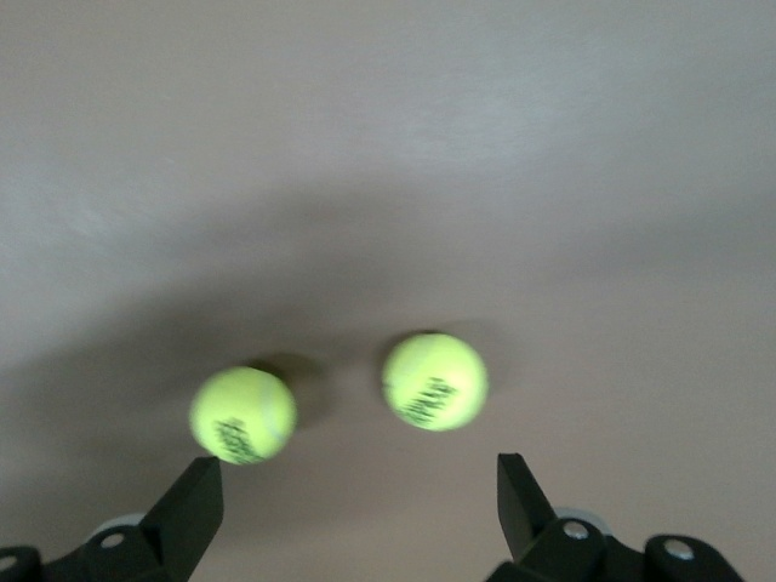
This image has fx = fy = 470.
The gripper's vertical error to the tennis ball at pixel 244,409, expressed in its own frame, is 37 mm down.
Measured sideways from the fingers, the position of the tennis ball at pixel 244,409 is 87 mm left.
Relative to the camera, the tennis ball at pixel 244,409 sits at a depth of 318 mm.
